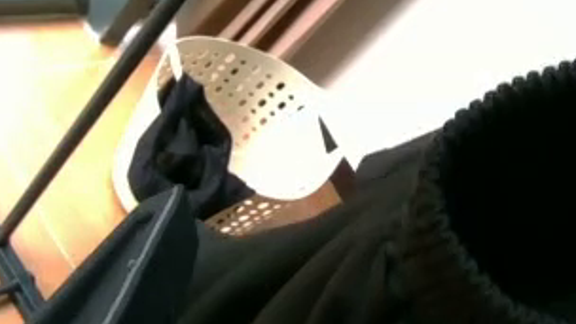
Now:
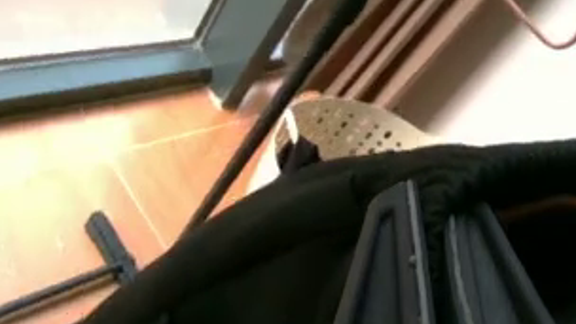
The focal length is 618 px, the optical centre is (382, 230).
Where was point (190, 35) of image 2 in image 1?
out of view
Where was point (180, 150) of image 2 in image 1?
[51, 84]
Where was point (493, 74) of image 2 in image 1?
[394, 34]
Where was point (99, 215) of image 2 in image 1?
out of view
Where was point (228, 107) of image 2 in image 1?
[106, 43]
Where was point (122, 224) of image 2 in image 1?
out of view
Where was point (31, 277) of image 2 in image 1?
out of view
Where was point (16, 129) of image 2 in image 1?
out of view
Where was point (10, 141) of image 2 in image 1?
out of view
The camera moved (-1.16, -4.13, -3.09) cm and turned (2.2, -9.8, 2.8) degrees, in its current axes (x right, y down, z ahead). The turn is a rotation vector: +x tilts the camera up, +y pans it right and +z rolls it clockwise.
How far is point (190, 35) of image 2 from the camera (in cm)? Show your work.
In image 1: out of view, so can't triangulate
Estimated depth: about 158.7 cm
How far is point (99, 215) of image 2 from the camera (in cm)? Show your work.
In image 1: out of view, so can't triangulate
Estimated depth: about 124.6 cm
